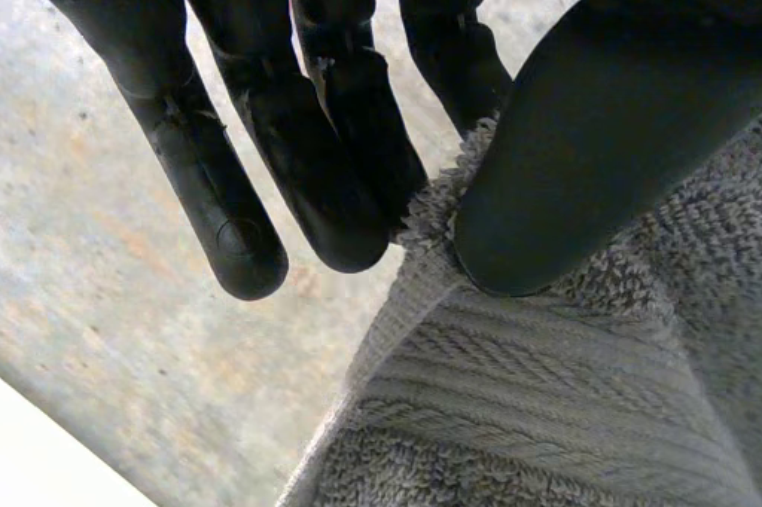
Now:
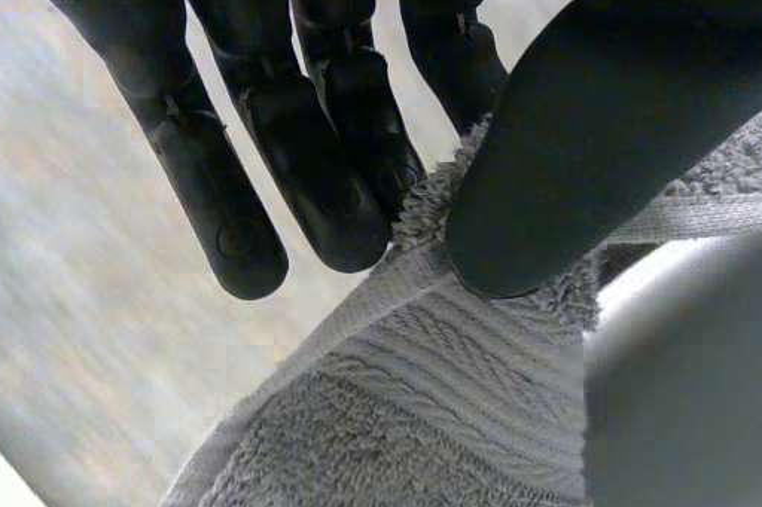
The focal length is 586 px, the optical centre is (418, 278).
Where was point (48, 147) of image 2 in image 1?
[240, 359]
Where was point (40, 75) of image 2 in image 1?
[223, 309]
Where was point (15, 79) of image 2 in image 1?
[207, 317]
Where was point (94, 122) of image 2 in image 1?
[267, 331]
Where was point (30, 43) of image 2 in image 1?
[211, 289]
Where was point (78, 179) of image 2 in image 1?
[266, 375]
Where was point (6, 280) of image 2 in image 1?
[236, 463]
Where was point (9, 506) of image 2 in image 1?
out of view
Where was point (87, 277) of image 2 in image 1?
[290, 445]
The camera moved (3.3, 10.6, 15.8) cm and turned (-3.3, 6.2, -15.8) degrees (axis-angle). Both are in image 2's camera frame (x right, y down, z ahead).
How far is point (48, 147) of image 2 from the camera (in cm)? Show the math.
Match in image 1: (240, 359)
Lens distortion: small
Without the rotation = (240, 359) rotated by (3.3, -6.2, 15.8) degrees = (158, 266)
Disparity in y = 266 − 147 = 119 px
Pixels from centre = 266 − 278 = -12 px
Depth = (focal length × move down − pixels from centre × move ahead) ÷ disparity = (586 × 10.6 − (-12) × 15.8) ÷ 119 = (6211.6 − (-189.6)) ÷ 119 = 6401.2 ÷ 119 = 53.8 cm
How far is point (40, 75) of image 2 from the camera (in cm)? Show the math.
Match in image 1: (223, 309)
Lens distortion: small
Without the rotation = (223, 309) rotated by (3.3, -6.2, 15.8) degrees = (154, 211)
Disparity in y = 211 − 75 = 136 px
Pixels from centre = 211 − 278 = -67 px
Depth = (focal length × move down − pixels from centre × move ahead) ÷ disparity = (586 × 10.6 − (-67) × 15.8) ÷ 136 = (6211.6 − (-1058.6)) ÷ 136 = 7270.2 ÷ 136 = 53.5 cm
